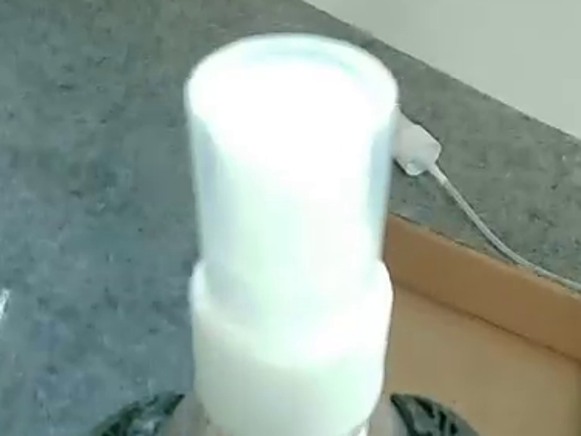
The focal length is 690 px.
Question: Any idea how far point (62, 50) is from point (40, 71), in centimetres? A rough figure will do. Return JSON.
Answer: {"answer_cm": 2}

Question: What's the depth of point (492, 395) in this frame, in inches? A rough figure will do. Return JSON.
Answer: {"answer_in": 12}

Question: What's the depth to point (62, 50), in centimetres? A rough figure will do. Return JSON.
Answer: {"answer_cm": 42}

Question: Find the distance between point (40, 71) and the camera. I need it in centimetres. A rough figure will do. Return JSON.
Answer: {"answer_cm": 41}

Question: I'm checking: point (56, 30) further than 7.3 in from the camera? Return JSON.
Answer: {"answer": true}

